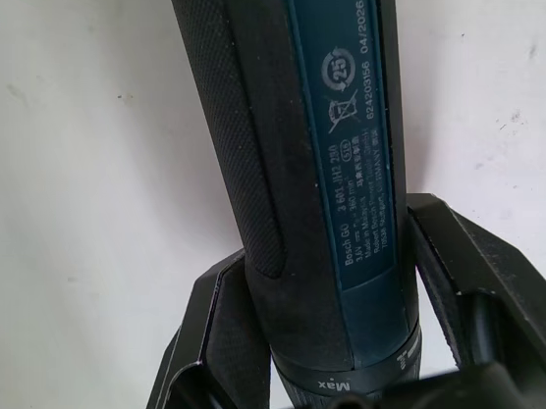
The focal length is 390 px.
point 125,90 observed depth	3.5 inches.
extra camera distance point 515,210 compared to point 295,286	1.3 inches.
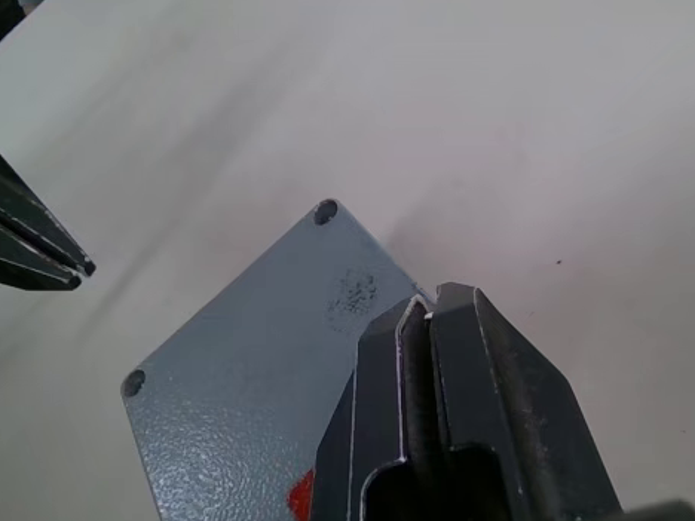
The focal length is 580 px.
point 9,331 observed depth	9.4 inches.
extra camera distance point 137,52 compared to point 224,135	3.1 inches.
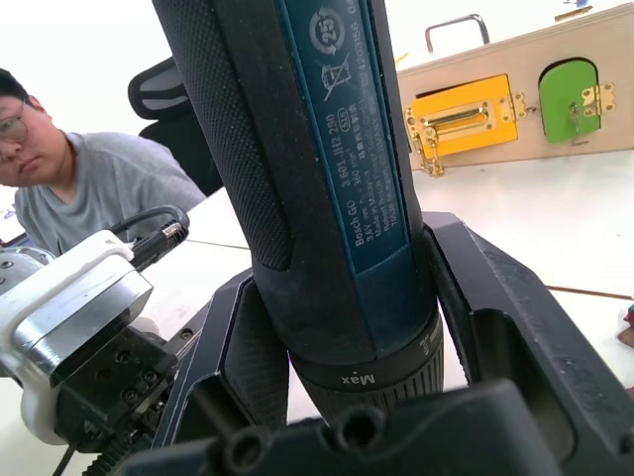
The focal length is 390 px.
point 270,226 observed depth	2.5 inches.
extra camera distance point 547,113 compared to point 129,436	7.2 inches.
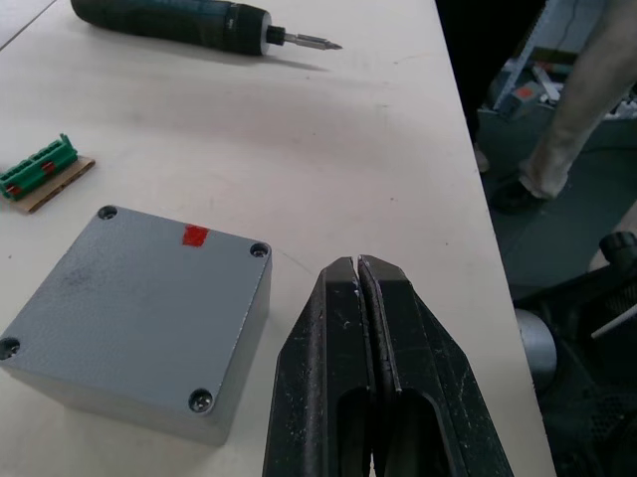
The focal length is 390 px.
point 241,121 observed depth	11.8 inches.
